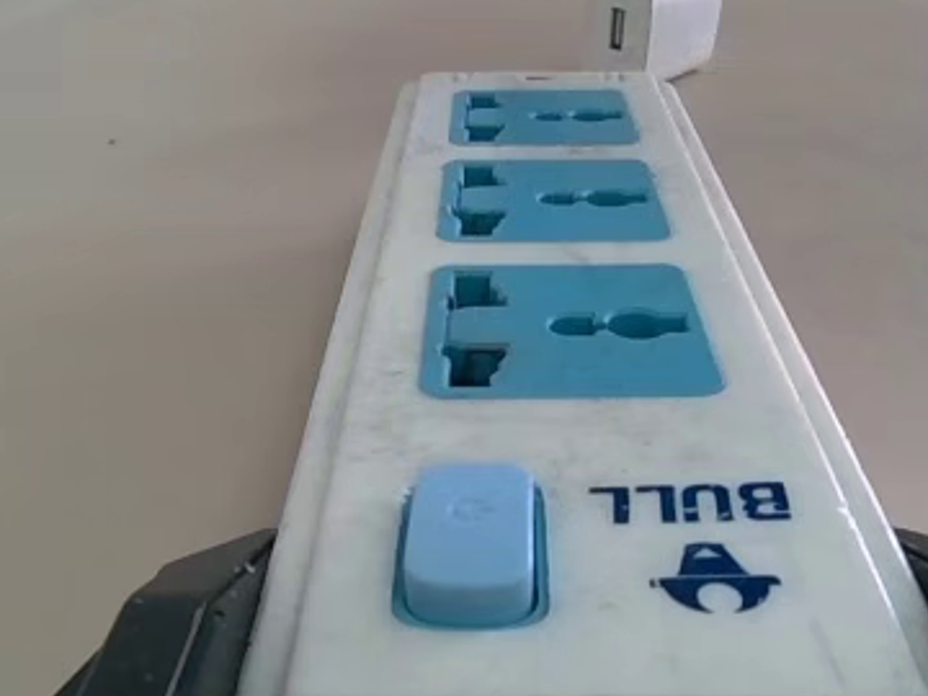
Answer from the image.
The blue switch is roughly 1.1 cm across.
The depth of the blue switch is 8.2 cm.
